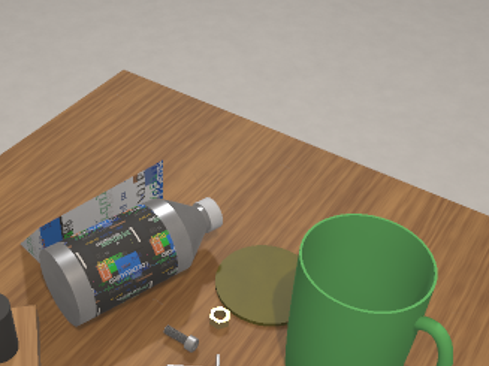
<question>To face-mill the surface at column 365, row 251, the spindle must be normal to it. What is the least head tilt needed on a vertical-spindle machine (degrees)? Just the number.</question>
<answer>89</answer>
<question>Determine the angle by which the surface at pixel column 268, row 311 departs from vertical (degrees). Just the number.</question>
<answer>90</answer>
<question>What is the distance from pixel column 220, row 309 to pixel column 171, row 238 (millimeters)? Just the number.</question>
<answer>75</answer>
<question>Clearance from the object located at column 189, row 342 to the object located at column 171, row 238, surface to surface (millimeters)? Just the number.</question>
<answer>36</answer>
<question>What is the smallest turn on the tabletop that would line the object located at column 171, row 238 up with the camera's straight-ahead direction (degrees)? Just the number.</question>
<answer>47</answer>
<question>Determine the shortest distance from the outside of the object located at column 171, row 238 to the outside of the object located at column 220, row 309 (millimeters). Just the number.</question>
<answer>43</answer>
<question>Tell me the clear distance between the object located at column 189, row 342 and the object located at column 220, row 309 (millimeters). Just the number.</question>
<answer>23</answer>
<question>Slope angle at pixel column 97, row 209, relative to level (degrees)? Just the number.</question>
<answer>90</answer>
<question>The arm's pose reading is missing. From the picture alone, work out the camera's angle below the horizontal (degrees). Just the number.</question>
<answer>41</answer>
